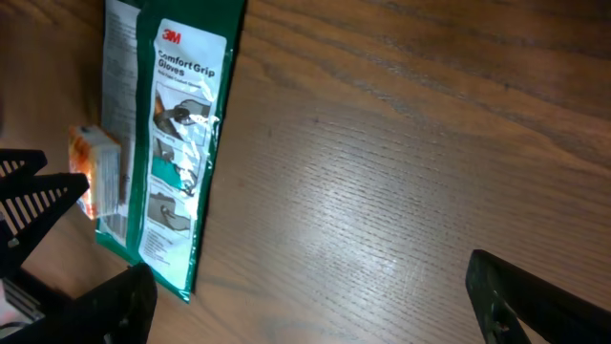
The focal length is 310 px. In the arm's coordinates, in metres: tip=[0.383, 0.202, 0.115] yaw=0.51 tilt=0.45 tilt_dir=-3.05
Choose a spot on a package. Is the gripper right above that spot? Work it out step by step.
Package: pixel (94, 151)
Where the gripper would land: (380, 180)
Offset right in the picture ≈ -0.231 m
Offset up in the picture ≈ 0.008 m
Picture right, in the arm's axes = (cos(yaw), sin(yaw)) = (cos(0.51), sin(0.51)) = (0.873, 0.488)
Picture up, in the arm's axes = (-sin(yaw), cos(yaw)) = (-0.488, 0.873)
Move = offset right × picture right + offset up × picture up = -0.231 × (0.873, 0.488) + 0.008 × (-0.488, 0.873) = (-0.206, -0.106) m
Target = tip + move = (0.383, 0.202) + (-0.206, -0.106) = (0.177, 0.096) m
Distance to move = √((-0.206)² + (-0.106)²) = 0.232 m
Lined up (within 0.02 m)? 0.232 ≥ 0.02, so no
